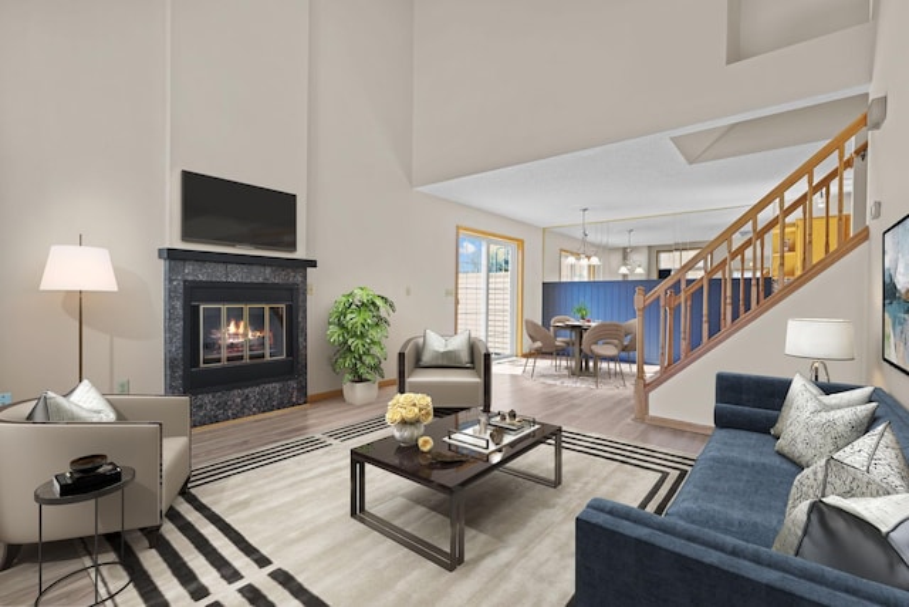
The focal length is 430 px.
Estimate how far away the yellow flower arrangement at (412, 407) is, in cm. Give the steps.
Edge pixels: (384, 413), (433, 411)
True span ≈ 26.9 cm
Span in the image = √((433 - 384)² + (413 - 411)²) = 49 px
Depth = focal length · true span / span in the image = 430 · 26.9 / 49 = 236.1 cm
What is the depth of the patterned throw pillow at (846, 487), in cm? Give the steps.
Edge pixels: (773, 549), (884, 482)
True span ≈ 34.6 cm
Span in the image = √((884 - 773)² + (549 - 482)²) = 130 px
Depth = focal length · true span / span in the image = 430 · 34.6 / 130 = 114.4 cm
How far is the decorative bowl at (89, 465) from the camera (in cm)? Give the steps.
Edge pixels: (68, 471), (109, 461)
True span ≈ 17.3 cm
Span in the image = √((109 - 68)² + (471 - 461)²) = 42 px
Depth = focal length · true span / span in the image = 430 · 17.3 / 42 = 177.1 cm
